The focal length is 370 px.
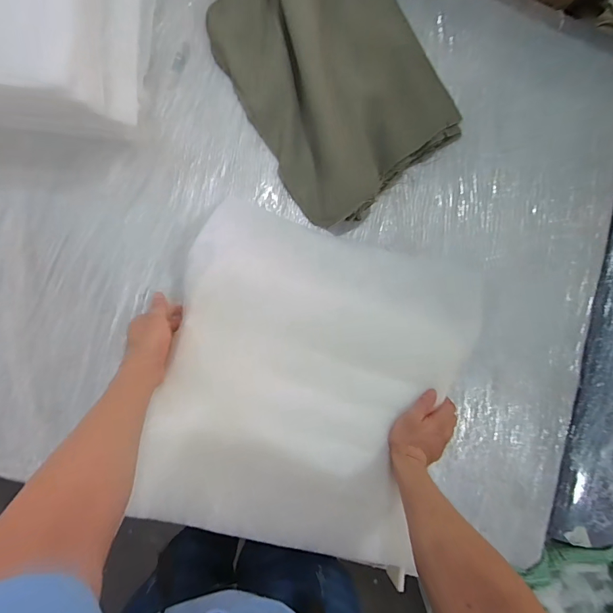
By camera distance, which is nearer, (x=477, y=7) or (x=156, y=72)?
(x=156, y=72)

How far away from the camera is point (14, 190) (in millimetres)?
609

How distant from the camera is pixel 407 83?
0.68 m

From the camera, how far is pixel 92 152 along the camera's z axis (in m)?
0.62

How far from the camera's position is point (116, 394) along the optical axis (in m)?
0.42

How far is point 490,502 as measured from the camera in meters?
0.69

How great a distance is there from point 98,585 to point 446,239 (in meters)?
0.71

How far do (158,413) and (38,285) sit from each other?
0.30 m

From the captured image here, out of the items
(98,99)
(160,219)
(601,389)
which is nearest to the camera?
(98,99)

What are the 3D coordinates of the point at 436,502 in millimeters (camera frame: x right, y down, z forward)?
(174, 263, 499)

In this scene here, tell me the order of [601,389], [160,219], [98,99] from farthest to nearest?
[601,389] > [160,219] > [98,99]

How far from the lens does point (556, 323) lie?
73.0cm

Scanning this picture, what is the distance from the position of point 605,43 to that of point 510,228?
504mm

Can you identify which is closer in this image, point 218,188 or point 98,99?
point 98,99

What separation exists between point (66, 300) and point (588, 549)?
1039mm

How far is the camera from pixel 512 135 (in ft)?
2.52

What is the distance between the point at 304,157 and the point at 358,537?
2.100ft

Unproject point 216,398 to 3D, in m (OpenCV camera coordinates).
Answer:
(-0.138, 0.141, 0.569)

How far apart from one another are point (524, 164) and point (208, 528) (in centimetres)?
86.7

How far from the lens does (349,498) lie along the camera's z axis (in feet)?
1.94

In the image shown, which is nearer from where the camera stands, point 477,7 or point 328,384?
point 328,384

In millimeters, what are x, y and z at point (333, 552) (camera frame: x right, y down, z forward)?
(41, 374, 567)

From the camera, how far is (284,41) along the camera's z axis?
66.3cm
